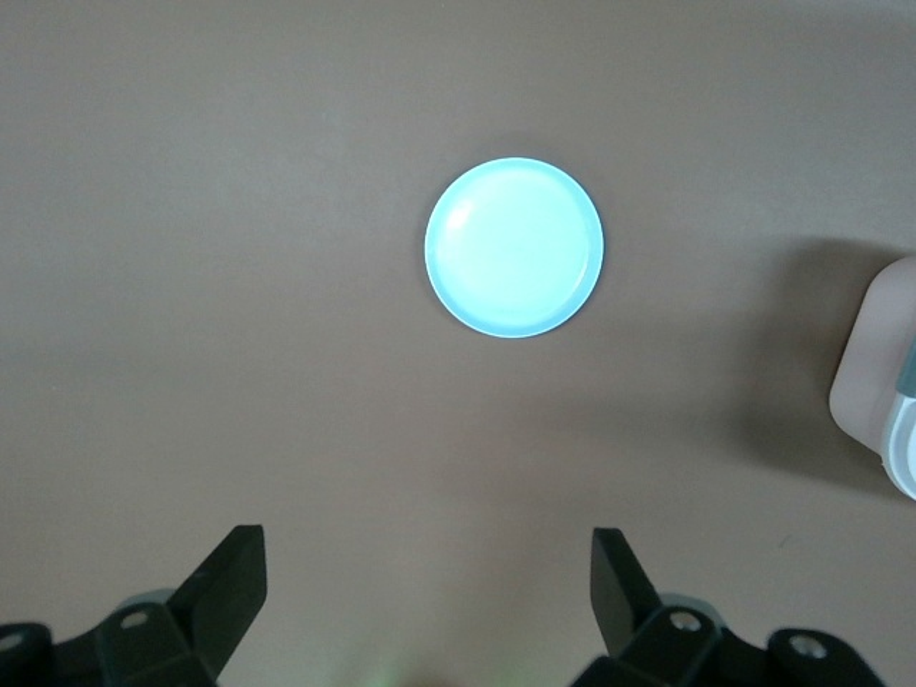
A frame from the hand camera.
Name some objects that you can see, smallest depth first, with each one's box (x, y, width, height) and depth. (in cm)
1. white plastic container: [830, 256, 86, 244]; 50.4 cm
2. light blue round lid: [425, 157, 179, 181]; 59.0 cm

